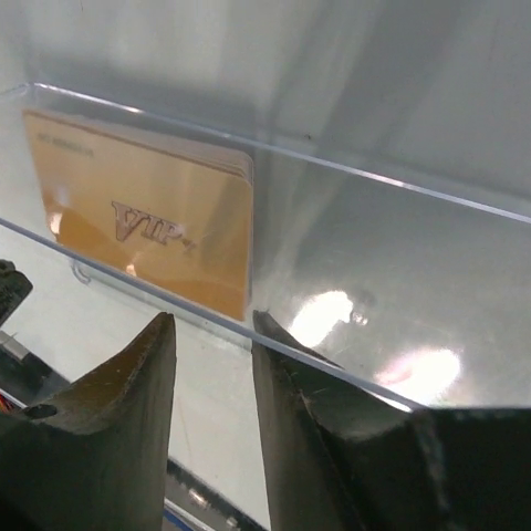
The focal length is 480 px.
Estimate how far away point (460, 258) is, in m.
0.118
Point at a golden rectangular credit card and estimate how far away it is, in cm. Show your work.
Pixel: (147, 198)
Opposite edges: (122, 270), (151, 133)
Span in the image = √((151 − 122)² + (270 − 133)²) = 140 px
Real span ≈ 4.6 cm
Distance from the camera = focal length × real span ÷ span in the image = 480 × 4.6 ÷ 140 = 15.8 cm
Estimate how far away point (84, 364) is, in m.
0.280
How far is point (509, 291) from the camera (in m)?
0.116
